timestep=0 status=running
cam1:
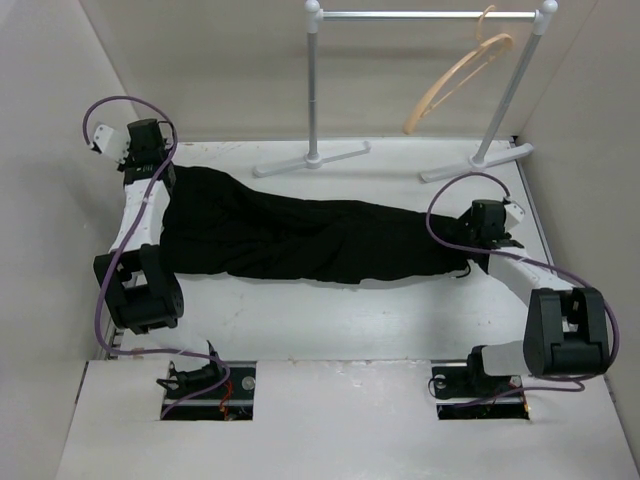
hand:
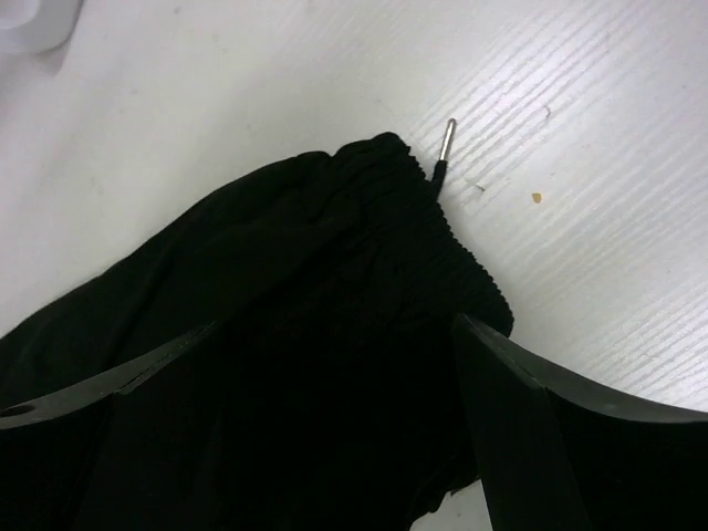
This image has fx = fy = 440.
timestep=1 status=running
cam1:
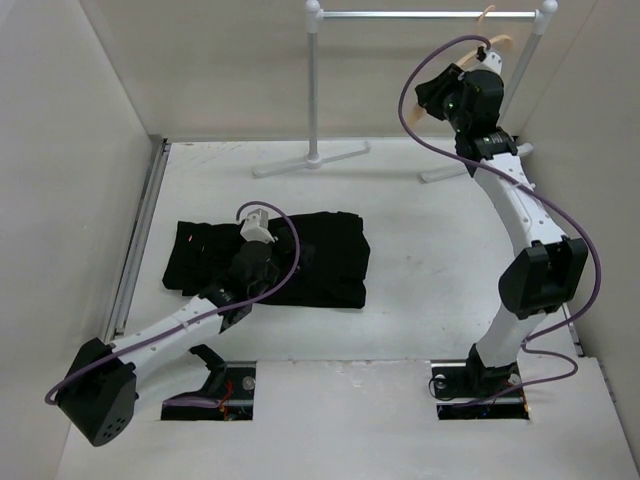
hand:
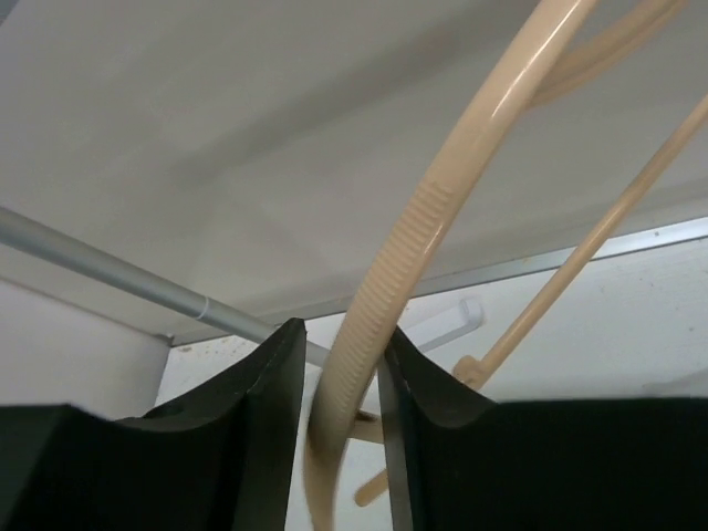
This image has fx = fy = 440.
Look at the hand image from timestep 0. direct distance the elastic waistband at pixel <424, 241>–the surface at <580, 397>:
9.9cm.
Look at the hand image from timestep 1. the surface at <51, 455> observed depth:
3.1cm.
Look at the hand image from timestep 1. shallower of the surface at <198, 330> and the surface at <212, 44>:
The surface at <212, 44>.
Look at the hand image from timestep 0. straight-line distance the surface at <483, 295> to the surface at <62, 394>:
13.4cm.
